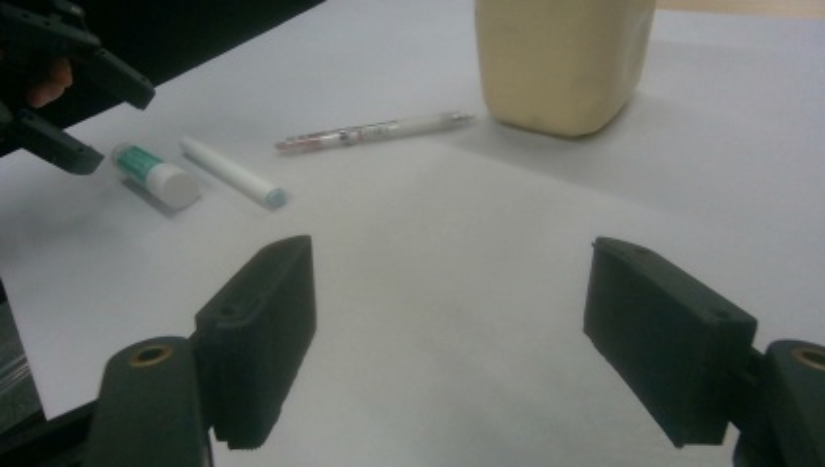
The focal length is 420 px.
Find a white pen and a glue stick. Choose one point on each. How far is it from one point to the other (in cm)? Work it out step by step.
White pen: pixel (388, 131), depth ~ 30.1 cm
Glue stick: pixel (162, 178), depth ~ 28.1 cm
Offset across the image ~ 15.4 cm
Depth offset = 30.1 - 28.1 = 2.0 cm
Distance = sqrt(offset across the image**2 + depth offset**2) = sqrt(15.4**2 + 2.0**2) = 15.5 cm
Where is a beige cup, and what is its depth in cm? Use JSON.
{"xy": [563, 47], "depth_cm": 21.9}
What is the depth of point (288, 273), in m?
0.083
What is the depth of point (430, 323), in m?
0.188
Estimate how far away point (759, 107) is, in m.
0.251
